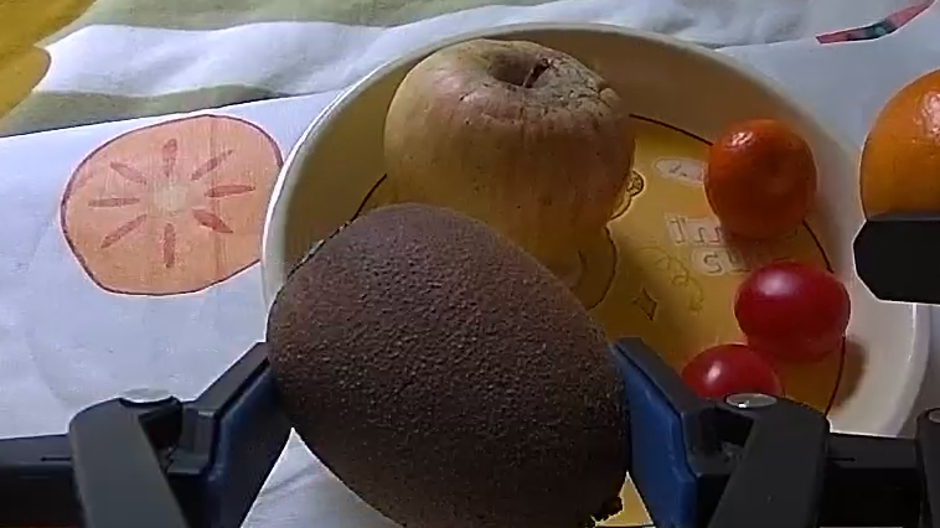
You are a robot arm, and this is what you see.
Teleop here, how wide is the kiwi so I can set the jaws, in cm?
5.9 cm
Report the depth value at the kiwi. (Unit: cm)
12.3 cm
